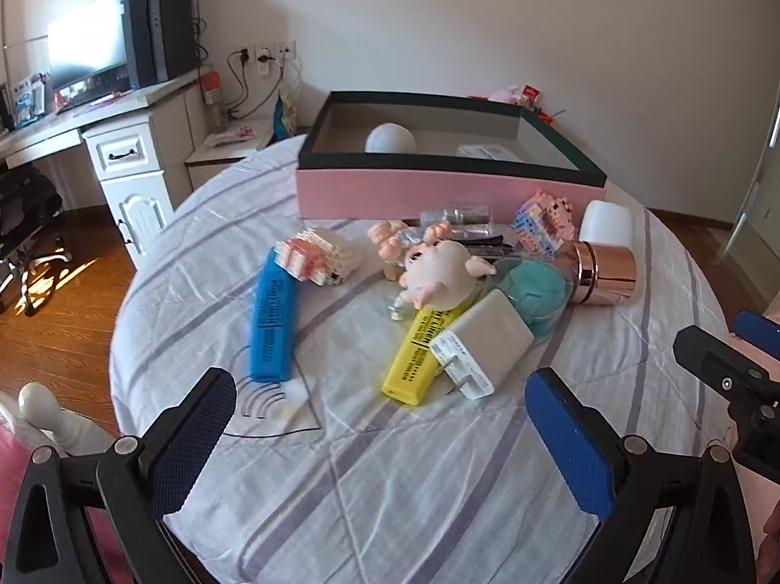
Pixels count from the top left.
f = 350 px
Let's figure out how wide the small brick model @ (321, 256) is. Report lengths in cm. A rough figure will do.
roughly 4 centimeters
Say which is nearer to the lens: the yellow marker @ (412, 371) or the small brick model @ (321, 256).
The yellow marker sits closer.
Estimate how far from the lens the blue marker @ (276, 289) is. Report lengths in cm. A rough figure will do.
Close to 21 centimeters.
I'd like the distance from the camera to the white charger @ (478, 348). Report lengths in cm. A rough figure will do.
It's roughly 16 centimeters from the lens.
